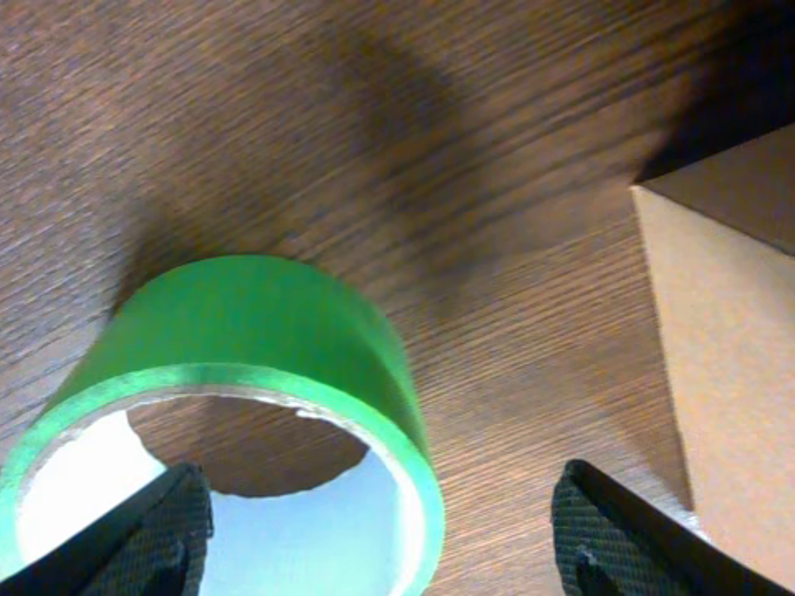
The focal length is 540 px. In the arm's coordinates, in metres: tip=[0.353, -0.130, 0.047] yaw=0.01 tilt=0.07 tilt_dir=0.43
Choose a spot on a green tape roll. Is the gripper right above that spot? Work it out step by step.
Green tape roll: at (255, 381)
Where the gripper would land: (381, 456)
Gap right in the picture ≈ -0.022 m
Gap up in the picture ≈ 0.018 m
Picture right, in the arm's axes = (cos(yaw), sin(yaw)) = (cos(0.01), sin(0.01)) = (1.000, 0.010)
Picture up, in the arm's axes = (-sin(yaw), cos(yaw)) = (-0.010, 1.000)
Move = gap right × picture right + gap up × picture up = -0.022 × (1.000, 0.010) + 0.018 × (-0.010, 1.000) = (-0.022, 0.018) m
Goal = tip + move = (0.353, -0.130) + (-0.022, 0.018) = (0.331, -0.112) m
Length of the move = √((-0.022)² + 0.018²) = 0.028 m
Lined up (within 0.02 m)? 0.028 ≥ 0.02, so no
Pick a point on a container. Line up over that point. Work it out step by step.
Container: at (784, 315)
Where the gripper would land: (381, 456)
Gap right in the picture ≈ 0.068 m
Gap up in the picture ≈ 0.031 m
Picture right, in the arm's axes = (cos(yaw), sin(yaw)) = (cos(0.01), sin(0.01)) = (1.000, 0.010)
Picture up, in the arm's axes = (-sin(yaw), cos(yaw)) = (-0.010, 1.000)
Move = gap right × picture right + gap up × picture up = 0.068 × (1.000, 0.010) + 0.031 × (-0.010, 1.000) = (0.068, 0.032) m
Goal = tip + move = (0.353, -0.130) + (0.068, 0.032) = (0.421, -0.098) m
Length of the move = √(0.068² + 0.032²) = 0.075 m
Already lined up (within 0.02 m)? 0.075 ≥ 0.02, so no
